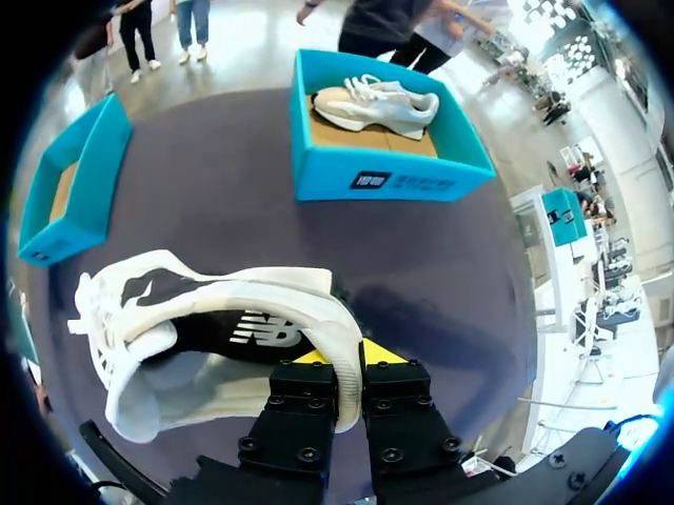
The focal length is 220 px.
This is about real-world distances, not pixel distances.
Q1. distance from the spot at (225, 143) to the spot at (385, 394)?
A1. about 46.3 cm

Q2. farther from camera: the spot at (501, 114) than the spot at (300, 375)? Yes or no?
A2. yes

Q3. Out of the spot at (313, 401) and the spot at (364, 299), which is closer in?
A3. the spot at (313, 401)

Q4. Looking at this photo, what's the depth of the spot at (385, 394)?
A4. about 7.3 cm

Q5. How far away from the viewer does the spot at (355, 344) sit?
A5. about 10.0 cm

